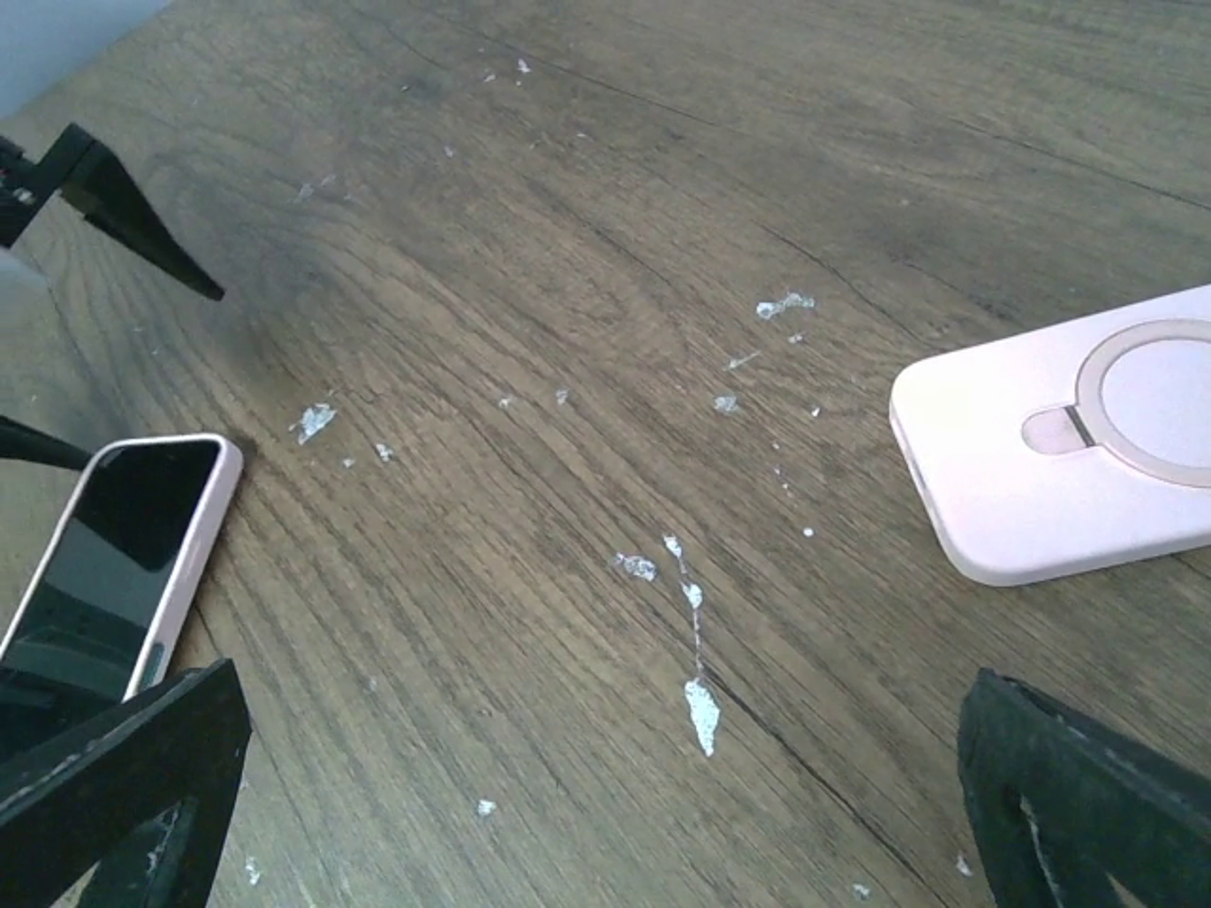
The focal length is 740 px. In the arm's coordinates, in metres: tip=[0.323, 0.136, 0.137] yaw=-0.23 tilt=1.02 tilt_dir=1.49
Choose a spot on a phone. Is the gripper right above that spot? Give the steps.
Phone: at (89, 642)
Spot straight below the gripper: (721, 822)
Gap right in the image ≈ -0.229 m
Gap up in the image ≈ 0.061 m
Image right, in the arm's axes = (cos(yaw), sin(yaw)) = (cos(-0.23), sin(-0.23)) = (0.974, -0.228)
Image up, in the arm's axes = (-sin(yaw), cos(yaw)) = (0.228, 0.974)
Move = gap right · image right + gap up · image up = -0.229 · (0.974, -0.228) + 0.061 · (0.228, 0.974) = (-0.209, 0.112) m
Target = tip + move = (0.323, 0.136) + (-0.209, 0.112) = (0.114, 0.248) m
Distance to move = √((-0.209)² + 0.112²) = 0.237 m
Lined up (within 0.02 m)? 0.237 ≥ 0.02, so no
